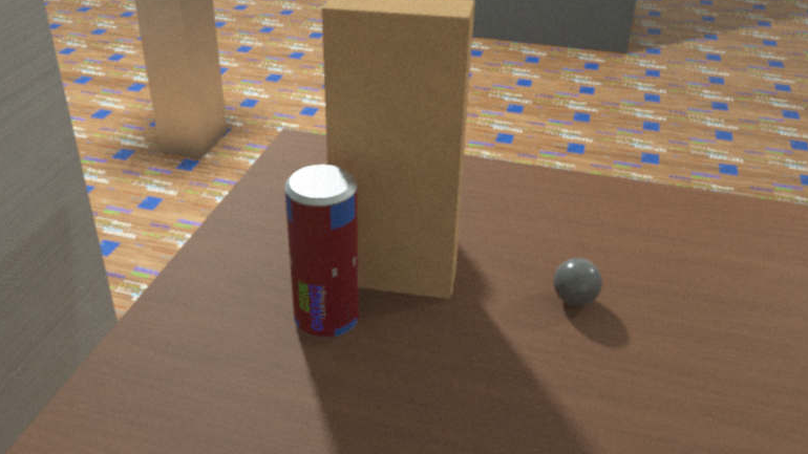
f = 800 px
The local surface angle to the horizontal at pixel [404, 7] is 0 deg.
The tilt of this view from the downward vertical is 55 deg.
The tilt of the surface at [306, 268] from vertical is 0 deg.
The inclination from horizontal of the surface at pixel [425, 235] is 90 deg.
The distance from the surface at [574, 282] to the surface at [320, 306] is 207 millimeters.
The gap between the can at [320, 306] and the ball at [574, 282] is 164 millimeters.
